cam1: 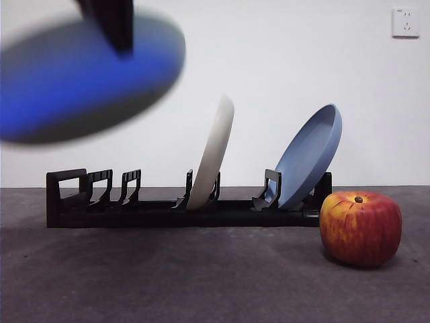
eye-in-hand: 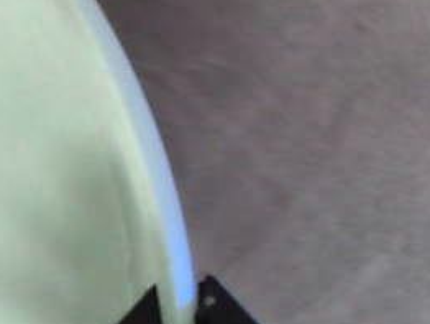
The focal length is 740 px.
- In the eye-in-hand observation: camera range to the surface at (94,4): 11.4 centimeters
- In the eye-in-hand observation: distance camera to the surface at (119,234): 14.7 centimeters
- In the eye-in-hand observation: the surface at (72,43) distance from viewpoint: 12.3 centimeters
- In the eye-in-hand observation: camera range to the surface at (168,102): 33.3 centimeters
